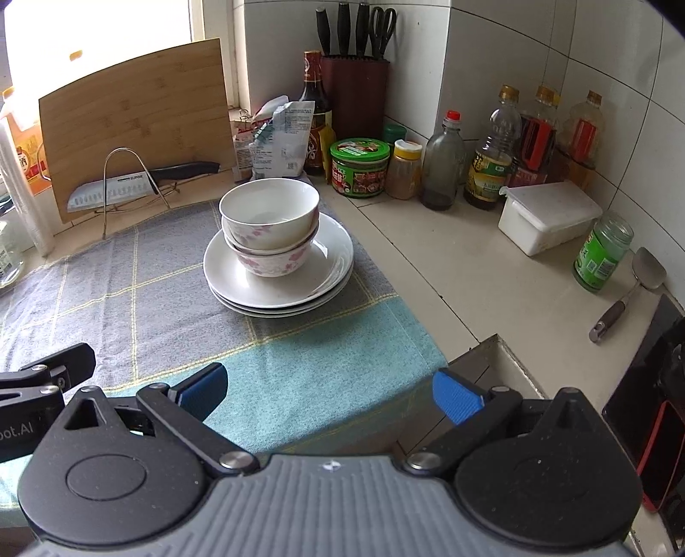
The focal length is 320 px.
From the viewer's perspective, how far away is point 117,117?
1.301ft

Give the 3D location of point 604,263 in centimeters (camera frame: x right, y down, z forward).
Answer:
(43.2, -4.5, 36.8)

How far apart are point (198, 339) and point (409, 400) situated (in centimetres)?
24.4

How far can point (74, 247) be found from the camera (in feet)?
1.511

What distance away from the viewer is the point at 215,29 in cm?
47.5

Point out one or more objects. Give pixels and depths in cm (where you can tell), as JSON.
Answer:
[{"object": "stacked bowls", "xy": [271, 223]}, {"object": "counter", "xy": [450, 274], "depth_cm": 42.5}]

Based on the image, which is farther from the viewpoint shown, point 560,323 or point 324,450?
point 560,323

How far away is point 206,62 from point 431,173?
440mm

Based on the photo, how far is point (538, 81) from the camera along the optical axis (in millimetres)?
481

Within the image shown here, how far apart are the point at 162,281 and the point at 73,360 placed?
0.309 meters

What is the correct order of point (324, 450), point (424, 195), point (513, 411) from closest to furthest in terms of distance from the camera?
point (513, 411) → point (324, 450) → point (424, 195)

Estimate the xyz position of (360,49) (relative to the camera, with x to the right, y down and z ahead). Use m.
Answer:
(0.060, -0.486, 0.508)

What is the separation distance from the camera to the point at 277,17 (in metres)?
0.439

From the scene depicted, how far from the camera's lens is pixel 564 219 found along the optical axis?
0.420 metres

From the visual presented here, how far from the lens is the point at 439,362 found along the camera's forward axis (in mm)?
327

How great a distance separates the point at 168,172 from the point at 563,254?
0.711 meters

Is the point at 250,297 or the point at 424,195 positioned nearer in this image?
the point at 250,297

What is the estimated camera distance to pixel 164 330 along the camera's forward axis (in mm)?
347
